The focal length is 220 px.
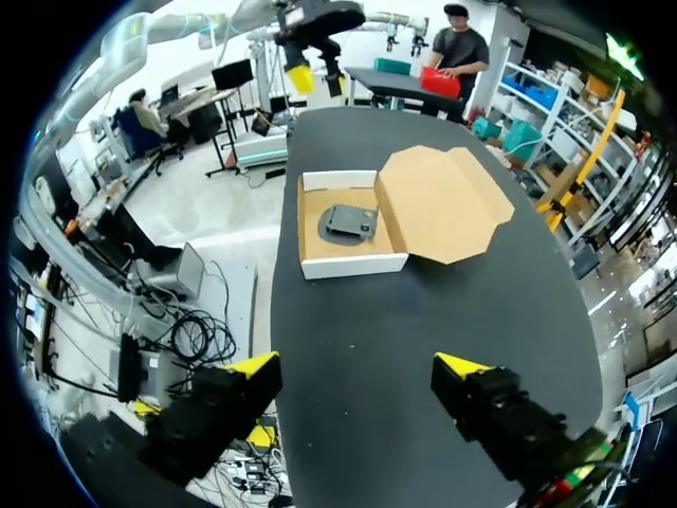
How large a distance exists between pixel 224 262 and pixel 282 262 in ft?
3.095

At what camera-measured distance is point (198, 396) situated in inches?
2.19

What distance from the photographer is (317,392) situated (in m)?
0.236

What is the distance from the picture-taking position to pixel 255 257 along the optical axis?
47.21 inches

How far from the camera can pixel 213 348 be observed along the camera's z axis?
814 millimetres

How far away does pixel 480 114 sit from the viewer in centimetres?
240.8

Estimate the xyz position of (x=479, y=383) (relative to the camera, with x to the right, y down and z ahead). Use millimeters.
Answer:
(44, 39, 62)

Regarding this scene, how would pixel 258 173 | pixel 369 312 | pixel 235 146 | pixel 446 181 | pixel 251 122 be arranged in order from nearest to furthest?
pixel 369 312 < pixel 446 181 < pixel 235 146 < pixel 258 173 < pixel 251 122

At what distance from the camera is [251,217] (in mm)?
1366

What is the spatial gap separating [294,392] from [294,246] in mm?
216

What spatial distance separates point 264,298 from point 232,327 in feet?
0.781

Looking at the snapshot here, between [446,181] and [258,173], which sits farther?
[258,173]

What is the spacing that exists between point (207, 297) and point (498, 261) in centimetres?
118.1

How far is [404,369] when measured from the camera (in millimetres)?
256

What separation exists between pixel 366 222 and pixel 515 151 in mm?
2810

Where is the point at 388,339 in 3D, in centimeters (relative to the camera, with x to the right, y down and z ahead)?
(4.5, 8.8, 27.6)

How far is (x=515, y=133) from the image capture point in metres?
1.702

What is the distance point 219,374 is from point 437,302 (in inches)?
11.68

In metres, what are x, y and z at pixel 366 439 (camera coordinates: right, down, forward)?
(0.015, 0.200, 0.209)

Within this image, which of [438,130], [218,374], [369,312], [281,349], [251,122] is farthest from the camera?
[251,122]

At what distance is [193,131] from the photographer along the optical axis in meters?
1.859

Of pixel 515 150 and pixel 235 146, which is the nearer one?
pixel 235 146

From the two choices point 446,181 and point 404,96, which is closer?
point 446,181
